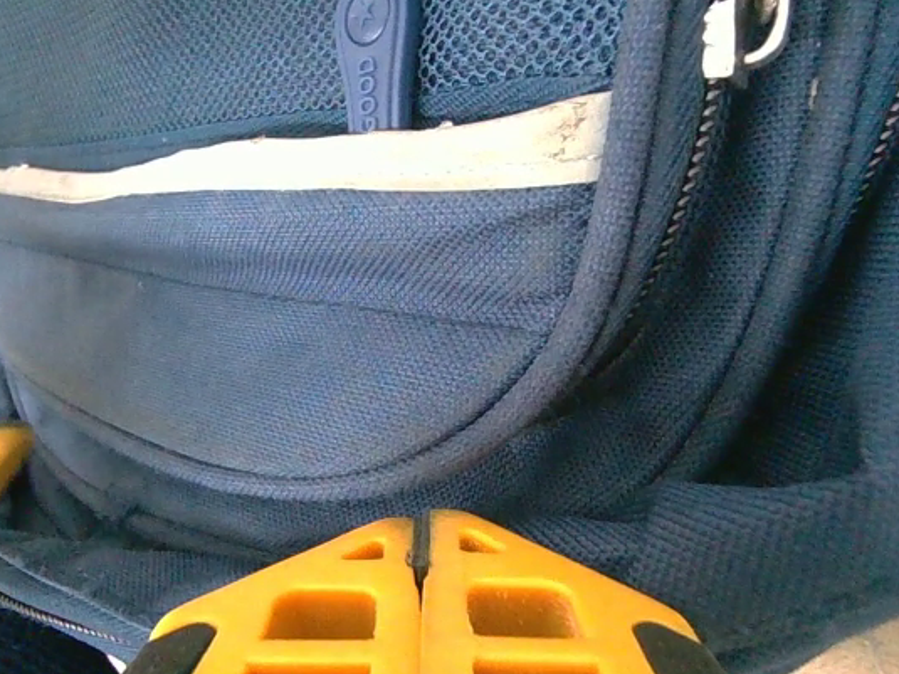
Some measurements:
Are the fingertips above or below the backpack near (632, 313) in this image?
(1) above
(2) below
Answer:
(2) below
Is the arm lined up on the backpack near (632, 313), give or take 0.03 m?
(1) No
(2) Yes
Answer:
(1) No
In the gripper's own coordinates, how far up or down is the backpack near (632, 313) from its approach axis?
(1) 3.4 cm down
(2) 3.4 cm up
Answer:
(2) 3.4 cm up
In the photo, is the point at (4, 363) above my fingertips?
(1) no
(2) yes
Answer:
(2) yes
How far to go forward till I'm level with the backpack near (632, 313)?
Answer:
1.1 cm
